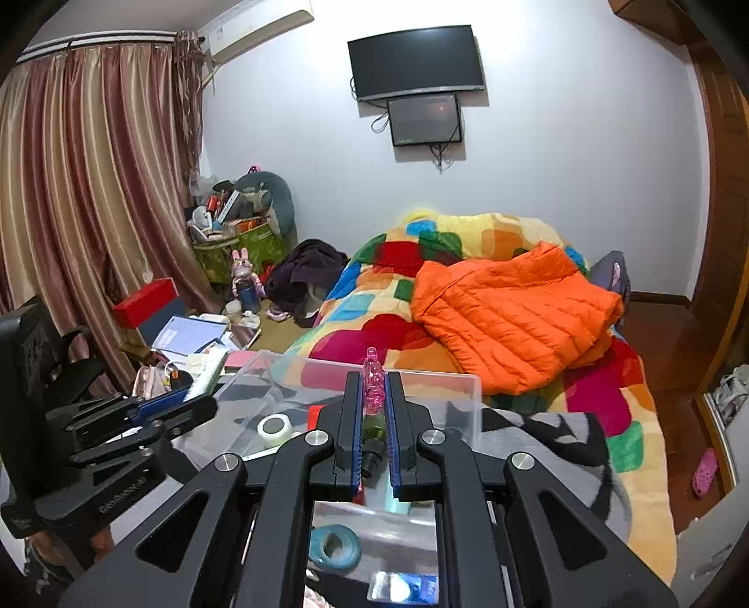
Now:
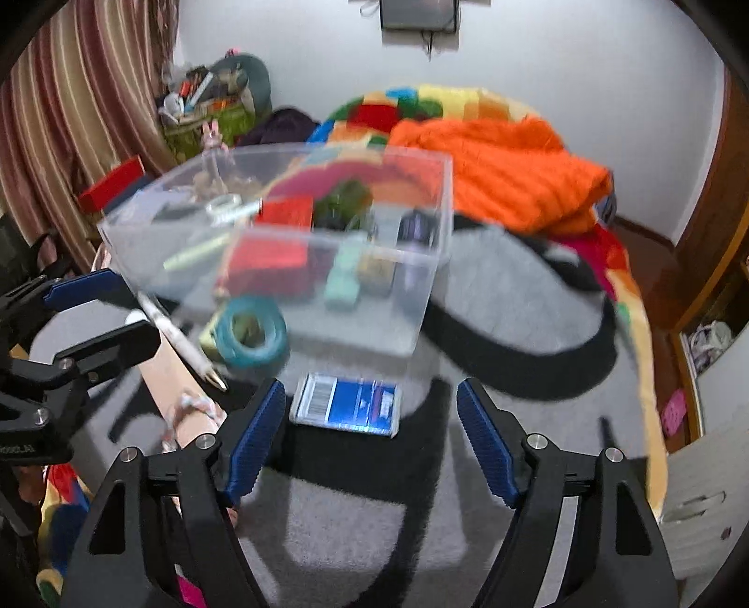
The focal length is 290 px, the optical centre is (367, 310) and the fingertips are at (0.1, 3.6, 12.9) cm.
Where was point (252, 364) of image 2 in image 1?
[335, 568]
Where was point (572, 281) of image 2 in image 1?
[580, 461]
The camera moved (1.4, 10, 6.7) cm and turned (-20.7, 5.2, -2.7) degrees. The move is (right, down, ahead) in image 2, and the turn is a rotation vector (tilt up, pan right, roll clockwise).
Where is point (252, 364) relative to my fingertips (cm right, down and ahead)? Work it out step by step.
Same point in image 1: (335, 568)
Lens distortion: too large to triangulate
Depth ≈ 14.4 cm
Right of the camera ≈ -6.2 cm
Down from the camera ≈ 2.9 cm
From the fingertips = (right, down, depth) - fingertips = (-6.2, 2.9, 14.4) - (0.1, 3.6, 12.9) = (-6.3, -0.7, 1.5) cm
Between the fingers? no
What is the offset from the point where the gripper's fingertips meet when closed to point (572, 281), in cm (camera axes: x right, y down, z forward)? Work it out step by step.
Same point in image 1: (580, 461)
Lens distortion: too large to triangulate
Depth ≈ 19.8 cm
Right of the camera ≈ 17.1 cm
Down from the camera ≈ -2.5 cm
From the fingertips = (right, down, depth) - fingertips = (17.1, -2.5, 19.8) - (0.1, 3.6, 12.9) = (17.0, -6.1, 6.9) cm
Between the fingers? no
